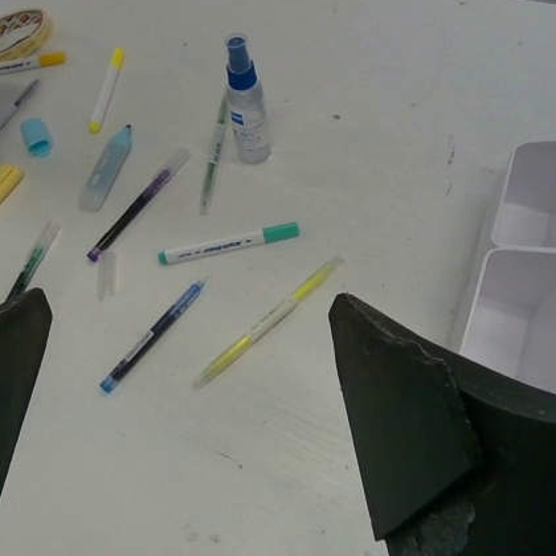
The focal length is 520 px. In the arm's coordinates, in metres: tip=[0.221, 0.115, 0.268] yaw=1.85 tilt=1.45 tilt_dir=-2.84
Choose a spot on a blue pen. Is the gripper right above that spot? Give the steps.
Blue pen: pixel (150, 338)
Spot straight below the gripper: (268, 459)
Error right in the picture ≈ -0.088 m
Error up in the picture ≈ 0.092 m
Picture right, in the arm's axes = (cos(yaw), sin(yaw)) = (cos(1.85), sin(1.85)) = (-0.276, 0.961)
Picture up, in the arm's axes = (-sin(yaw), cos(yaw)) = (-0.961, -0.276)
Move = error right * picture right + error up * picture up = -0.088 * (-0.276, 0.961) + 0.092 * (-0.961, -0.276) = (-0.064, -0.110) m
Target = tip + move = (0.221, 0.115) + (-0.064, -0.110) = (0.157, 0.005) m
Distance to move = sqrt((-0.064)^2 + (-0.110)^2) = 0.127 m
Lined up (within 0.02 m)? 0.127 >= 0.02, so no
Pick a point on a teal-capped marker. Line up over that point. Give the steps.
Teal-capped marker: pixel (279, 232)
Spot straight below the gripper: (268, 459)
Error right in the picture ≈ 0.021 m
Error up in the picture ≈ 0.179 m
Picture right, in the arm's axes = (cos(yaw), sin(yaw)) = (cos(1.85), sin(1.85)) = (-0.276, 0.961)
Picture up, in the arm's axes = (-sin(yaw), cos(yaw)) = (-0.961, -0.276)
Move = error right * picture right + error up * picture up = 0.021 * (-0.276, 0.961) + 0.179 * (-0.961, -0.276) = (-0.178, -0.029) m
Target = tip + move = (0.221, 0.115) + (-0.178, -0.029) = (0.043, 0.086) m
Distance to move = sqrt((-0.178)^2 + (-0.029)^2) = 0.180 m
Lined up before the move (within 0.02 m)? 0.180 >= 0.02, so no
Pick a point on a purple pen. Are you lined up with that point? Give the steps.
Purple pen: pixel (182, 152)
Spot straight below the gripper: (268, 459)
Error right in the picture ≈ -0.068 m
Error up in the picture ≈ 0.284 m
Picture right, in the arm's axes = (cos(yaw), sin(yaw)) = (cos(1.85), sin(1.85)) = (-0.276, 0.961)
Picture up, in the arm's axes = (-sin(yaw), cos(yaw)) = (-0.961, -0.276)
Move = error right * picture right + error up * picture up = -0.068 * (-0.276, 0.961) + 0.284 * (-0.961, -0.276) = (-0.254, -0.144) m
Target = tip + move = (0.221, 0.115) + (-0.254, -0.144) = (-0.033, -0.029) m
Distance to move = sqrt((-0.254)^2 + (-0.144)^2) = 0.292 m
Lined up (within 0.02 m)? 0.292 >= 0.02, so no
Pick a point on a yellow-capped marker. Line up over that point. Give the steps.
Yellow-capped marker: pixel (229, 356)
Spot straight below the gripper: (268, 459)
Error right in the picture ≈ -0.025 m
Error up in the picture ≈ 0.074 m
Picture right, in the arm's axes = (cos(yaw), sin(yaw)) = (cos(1.85), sin(1.85)) = (-0.276, 0.961)
Picture up, in the arm's axes = (-sin(yaw), cos(yaw)) = (-0.961, -0.276)
Move = error right * picture right + error up * picture up = -0.025 * (-0.276, 0.961) + 0.074 * (-0.961, -0.276) = (-0.064, -0.044) m
Target = tip + move = (0.221, 0.115) + (-0.064, -0.044) = (0.157, 0.071) m
Distance to move = sqrt((-0.064)^2 + (-0.044)^2) = 0.078 m
Lined up before the move (within 0.02 m)? 0.078 >= 0.02, so no
